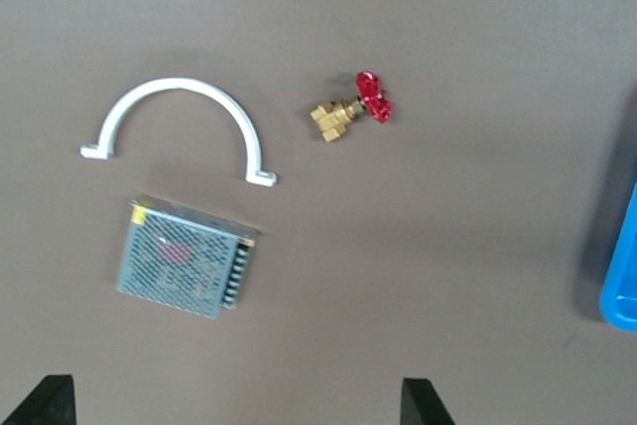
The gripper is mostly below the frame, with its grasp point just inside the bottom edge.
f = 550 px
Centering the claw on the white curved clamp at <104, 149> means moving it 16.1 centimeters left and 7.7 centimeters up.
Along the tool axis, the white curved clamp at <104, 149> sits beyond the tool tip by 40.5 centimeters.
